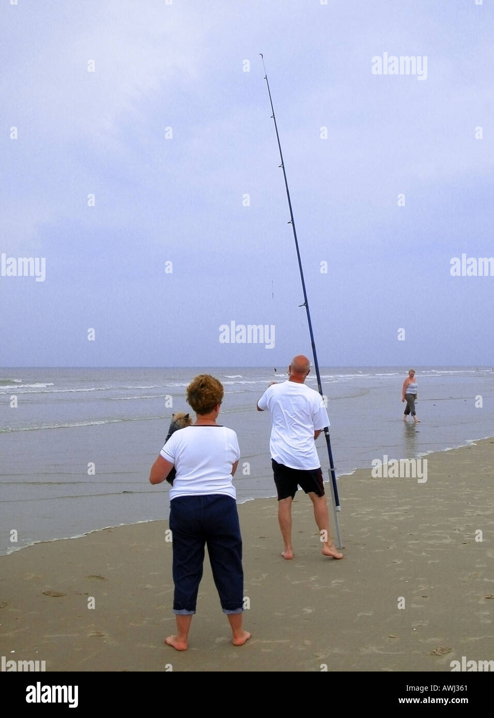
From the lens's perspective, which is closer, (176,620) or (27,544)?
(176,620)

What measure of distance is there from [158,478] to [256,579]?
1833 mm

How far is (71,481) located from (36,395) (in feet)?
77.9

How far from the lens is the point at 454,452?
40.1ft

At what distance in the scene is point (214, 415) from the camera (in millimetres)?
3951

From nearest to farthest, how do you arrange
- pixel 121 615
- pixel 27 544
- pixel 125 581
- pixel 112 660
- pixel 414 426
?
1. pixel 112 660
2. pixel 121 615
3. pixel 125 581
4. pixel 27 544
5. pixel 414 426

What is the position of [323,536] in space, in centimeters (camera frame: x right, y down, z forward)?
(66, 154, 569)

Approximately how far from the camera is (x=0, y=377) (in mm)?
64562

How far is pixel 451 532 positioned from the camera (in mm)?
6406

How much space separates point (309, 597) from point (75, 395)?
29.3 m

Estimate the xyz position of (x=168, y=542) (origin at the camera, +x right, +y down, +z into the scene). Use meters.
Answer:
(-0.77, 1.80, 6.45)

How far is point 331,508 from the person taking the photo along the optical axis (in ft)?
25.0

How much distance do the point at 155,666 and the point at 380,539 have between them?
317cm

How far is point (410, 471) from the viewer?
10.1 meters

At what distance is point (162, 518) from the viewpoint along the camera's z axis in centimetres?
766

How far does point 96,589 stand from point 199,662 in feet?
5.12

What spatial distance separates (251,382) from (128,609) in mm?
49250

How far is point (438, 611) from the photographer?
4352 millimetres

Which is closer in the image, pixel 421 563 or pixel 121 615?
pixel 121 615

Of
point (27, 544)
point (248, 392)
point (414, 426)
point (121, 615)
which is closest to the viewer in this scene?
point (121, 615)

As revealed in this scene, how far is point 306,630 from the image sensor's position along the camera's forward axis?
4.11 m

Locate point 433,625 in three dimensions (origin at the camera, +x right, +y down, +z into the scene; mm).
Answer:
(1172, 1675, 4121)

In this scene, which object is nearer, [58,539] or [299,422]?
[299,422]
